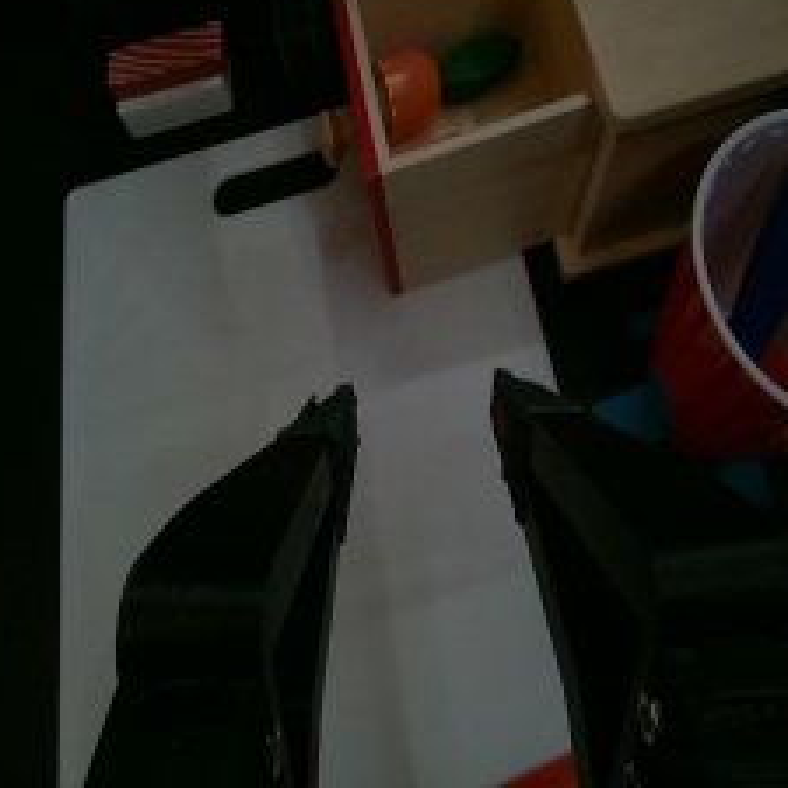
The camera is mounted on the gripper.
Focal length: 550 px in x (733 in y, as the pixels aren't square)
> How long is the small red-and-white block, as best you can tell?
7.6 centimeters
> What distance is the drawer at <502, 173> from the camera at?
26.0 centimeters
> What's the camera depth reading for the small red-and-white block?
35.4 centimeters
